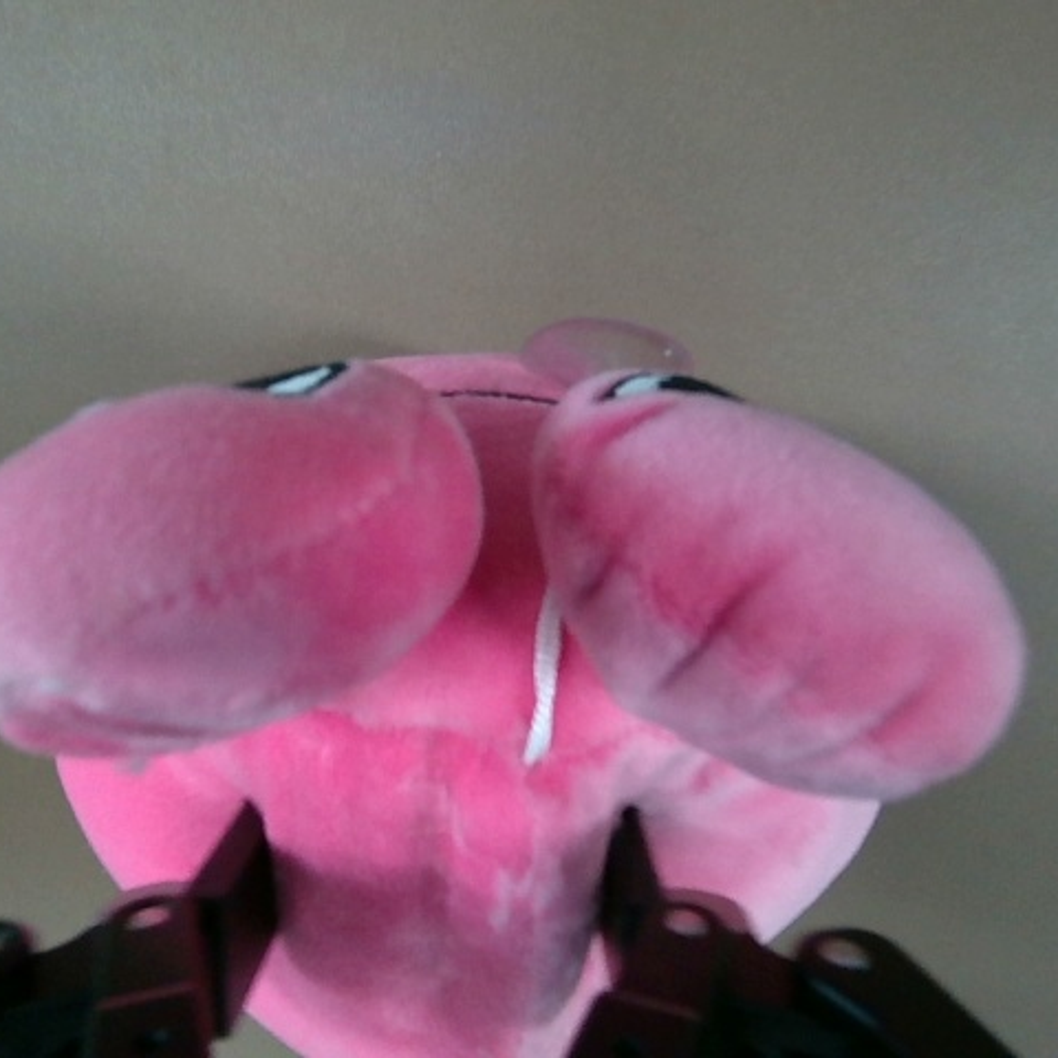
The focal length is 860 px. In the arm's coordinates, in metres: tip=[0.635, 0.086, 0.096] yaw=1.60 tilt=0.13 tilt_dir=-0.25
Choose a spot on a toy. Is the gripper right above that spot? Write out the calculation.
Toy: pixel (514, 629)
Where the gripper would land: (447, 842)
Offset right in the image ≈ 0.014 m
Offset up in the image ≈ 0.053 m
Image right, in the arm's axes = (cos(yaw), sin(yaw)) = (cos(1.60), sin(1.60)) = (-0.029, 1.000)
Image up, in the arm's axes = (-sin(yaw), cos(yaw)) = (-1.000, -0.029)
Move = offset right * image right + offset up * image up = 0.014 * (-0.029, 1.000) + 0.053 * (-1.000, -0.029) = (-0.053, 0.012) m
Target = tip + move = (0.635, 0.086) + (-0.053, 0.012) = (0.582, 0.098) m
Length of the move = sqrt((-0.053)^2 + 0.012^2) = 0.054 m
Lined up (within 0.02 m)? 0.054 >= 0.02, so no
